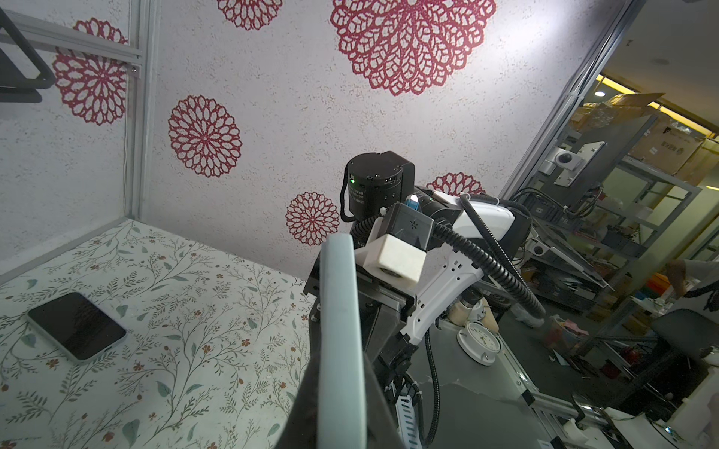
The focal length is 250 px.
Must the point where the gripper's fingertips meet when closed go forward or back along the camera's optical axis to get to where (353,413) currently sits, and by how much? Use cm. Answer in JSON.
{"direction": "back", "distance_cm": 3.9}

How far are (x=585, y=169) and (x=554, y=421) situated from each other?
24.73 inches

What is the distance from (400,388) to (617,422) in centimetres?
71.9

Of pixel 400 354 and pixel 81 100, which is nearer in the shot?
pixel 400 354

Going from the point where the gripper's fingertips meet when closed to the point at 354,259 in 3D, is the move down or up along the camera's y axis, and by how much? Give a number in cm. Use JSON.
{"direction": "up", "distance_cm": 3.9}

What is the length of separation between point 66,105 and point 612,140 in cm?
119.8

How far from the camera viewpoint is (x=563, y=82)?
632mm

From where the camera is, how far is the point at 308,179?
2.464 feet

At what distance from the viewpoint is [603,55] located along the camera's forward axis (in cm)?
60.1

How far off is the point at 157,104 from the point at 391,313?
2.672 feet

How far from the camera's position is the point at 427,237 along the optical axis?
168 mm

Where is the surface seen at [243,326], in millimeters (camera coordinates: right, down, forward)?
(-215, 222, 576)

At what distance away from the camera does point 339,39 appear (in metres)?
0.62

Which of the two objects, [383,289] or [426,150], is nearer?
[383,289]

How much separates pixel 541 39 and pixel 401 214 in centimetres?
74.1

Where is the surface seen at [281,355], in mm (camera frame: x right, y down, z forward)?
(-123, 270, 546)

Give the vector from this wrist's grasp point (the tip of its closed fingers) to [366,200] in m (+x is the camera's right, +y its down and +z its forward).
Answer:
(0.030, -0.072, 0.169)

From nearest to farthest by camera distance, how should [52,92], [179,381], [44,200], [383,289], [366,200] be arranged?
[383,289] → [366,200] → [179,381] → [52,92] → [44,200]

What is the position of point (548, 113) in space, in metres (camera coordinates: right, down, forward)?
(0.552, -0.269, 0.659)

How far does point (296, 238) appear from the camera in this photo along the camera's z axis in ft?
2.70

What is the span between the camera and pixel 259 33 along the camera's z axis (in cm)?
62.2

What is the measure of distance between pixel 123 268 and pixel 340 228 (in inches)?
21.88

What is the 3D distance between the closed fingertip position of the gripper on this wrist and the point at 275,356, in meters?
0.52

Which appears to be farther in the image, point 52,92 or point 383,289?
point 52,92

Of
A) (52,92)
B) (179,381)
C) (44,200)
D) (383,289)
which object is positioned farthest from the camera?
(44,200)

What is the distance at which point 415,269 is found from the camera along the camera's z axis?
0.531ft

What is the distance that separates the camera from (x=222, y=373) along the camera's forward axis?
0.47 metres
